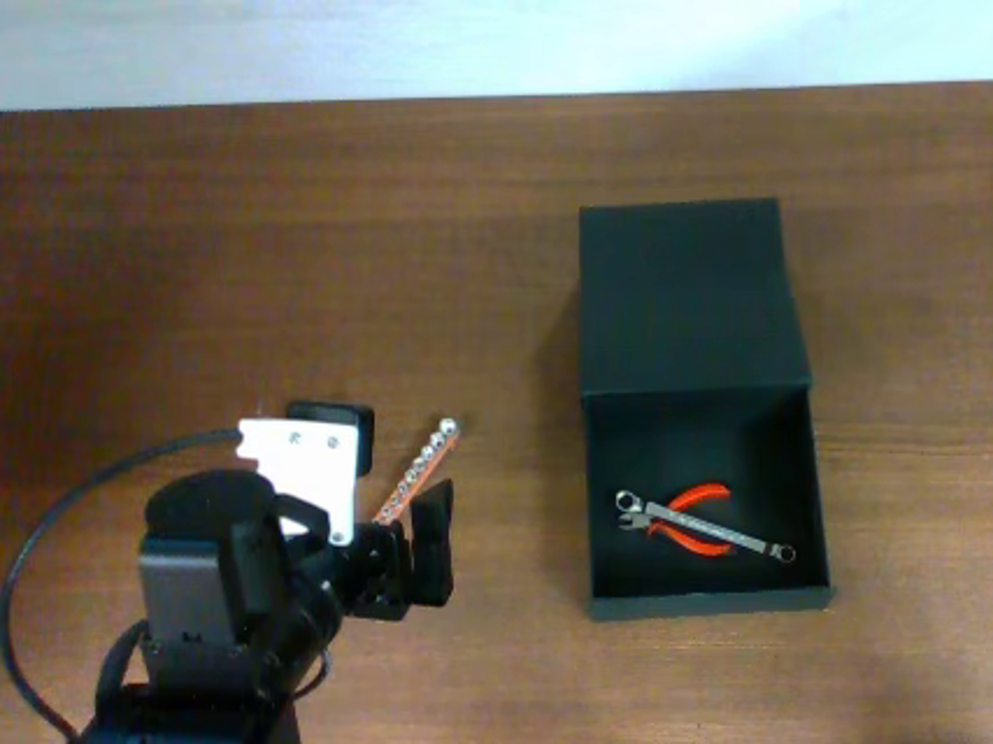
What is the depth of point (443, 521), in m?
0.616
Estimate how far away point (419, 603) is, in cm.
63.7
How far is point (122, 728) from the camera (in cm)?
45.7
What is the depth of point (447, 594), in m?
0.633
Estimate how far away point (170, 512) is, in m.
0.482
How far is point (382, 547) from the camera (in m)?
0.597
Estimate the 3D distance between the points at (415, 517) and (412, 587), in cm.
4.6
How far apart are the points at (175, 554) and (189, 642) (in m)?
0.048
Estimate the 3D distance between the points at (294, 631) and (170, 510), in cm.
9.3
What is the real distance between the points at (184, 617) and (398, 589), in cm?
14.8
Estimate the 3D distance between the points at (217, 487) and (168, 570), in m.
0.052
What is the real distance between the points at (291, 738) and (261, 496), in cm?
11.5
